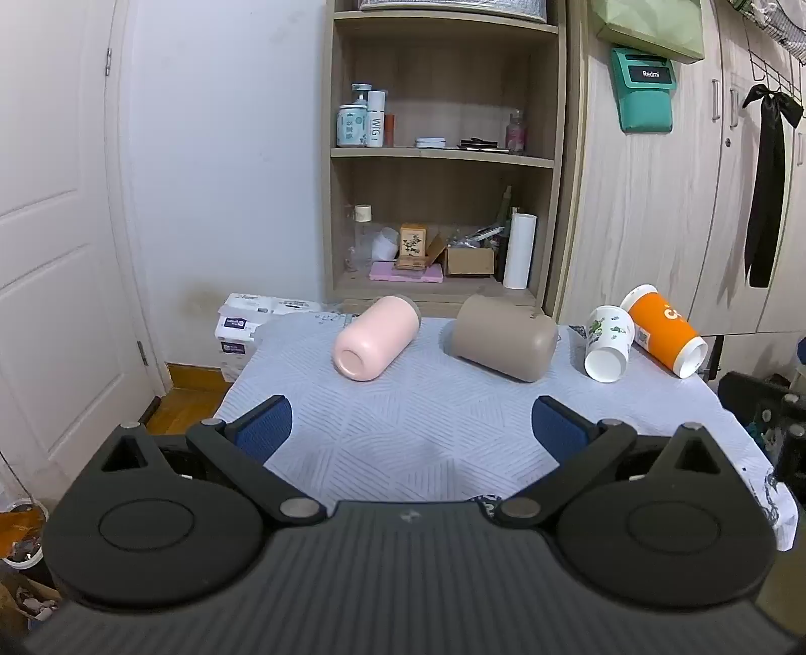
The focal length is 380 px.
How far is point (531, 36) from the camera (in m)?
0.612
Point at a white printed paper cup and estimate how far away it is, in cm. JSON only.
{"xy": [608, 344], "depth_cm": 38.2}
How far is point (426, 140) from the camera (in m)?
0.796
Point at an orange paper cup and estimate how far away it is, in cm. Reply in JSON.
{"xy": [664, 336], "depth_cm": 41.7}
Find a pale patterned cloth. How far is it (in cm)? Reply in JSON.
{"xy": [403, 433], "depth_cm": 32.6}
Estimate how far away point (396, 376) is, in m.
0.404
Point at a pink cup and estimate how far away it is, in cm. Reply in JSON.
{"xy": [377, 336], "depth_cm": 38.0}
